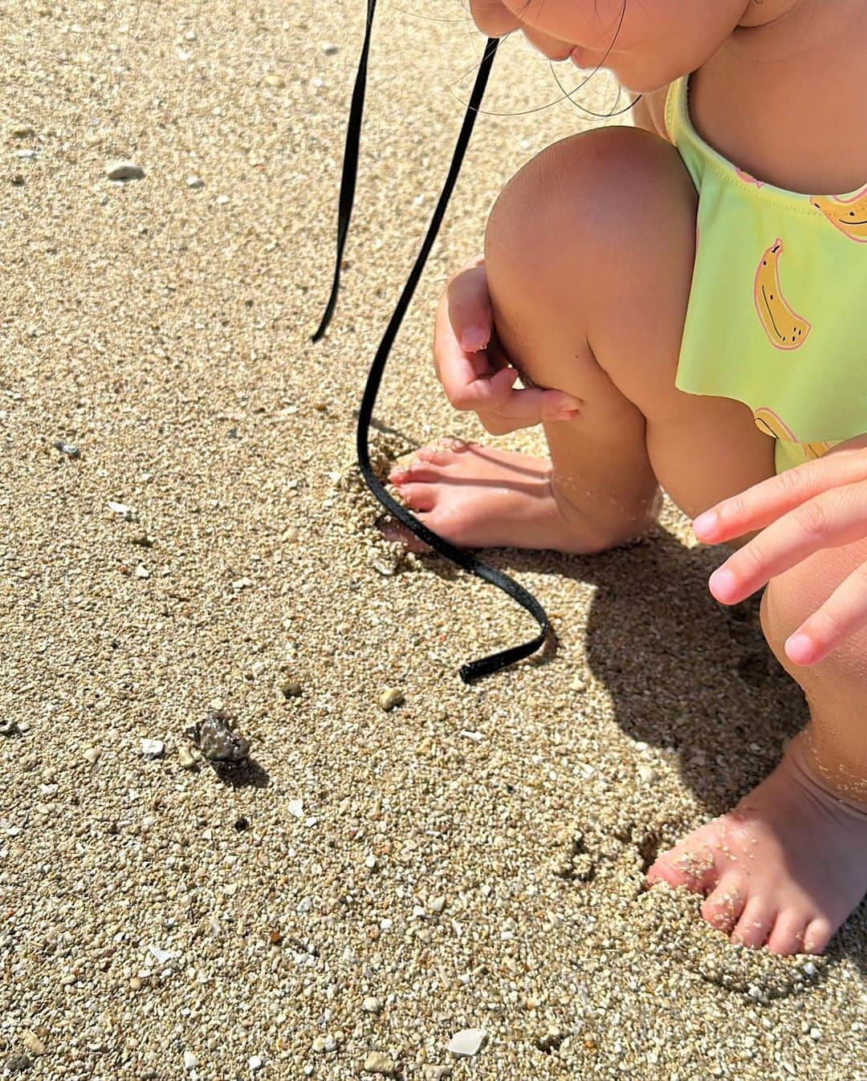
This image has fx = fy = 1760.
Relative to the camera, the small seashell located at [220, 740] sits at a depth of 78.3 centimeters.
In reality, the small seashell located at [220, 740] is 2.1 centimeters wide.
